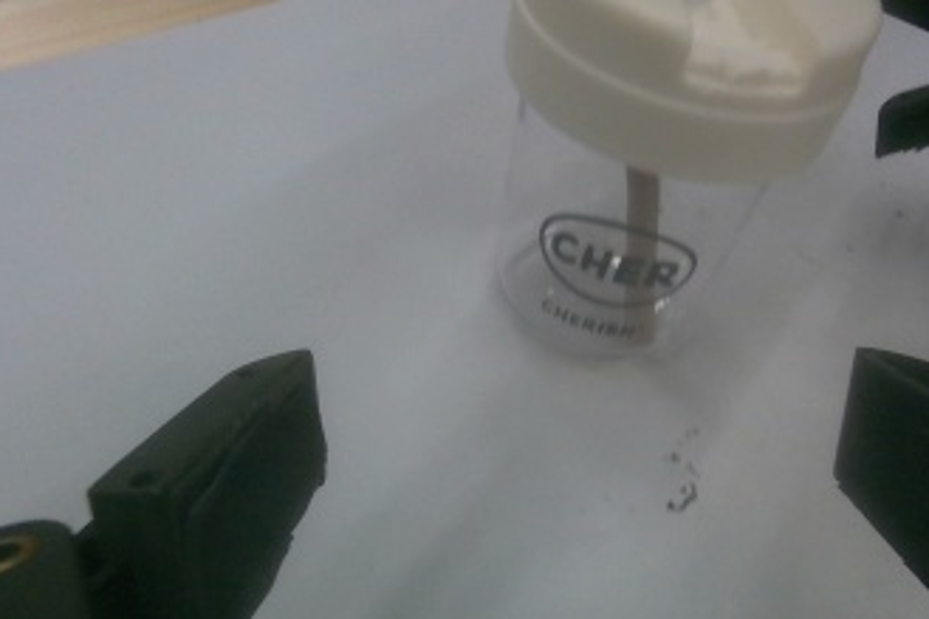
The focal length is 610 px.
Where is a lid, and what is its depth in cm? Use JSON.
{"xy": [701, 89], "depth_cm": 11.8}
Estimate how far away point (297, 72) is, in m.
0.28
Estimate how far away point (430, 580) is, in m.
0.16
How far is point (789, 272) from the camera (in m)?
0.25
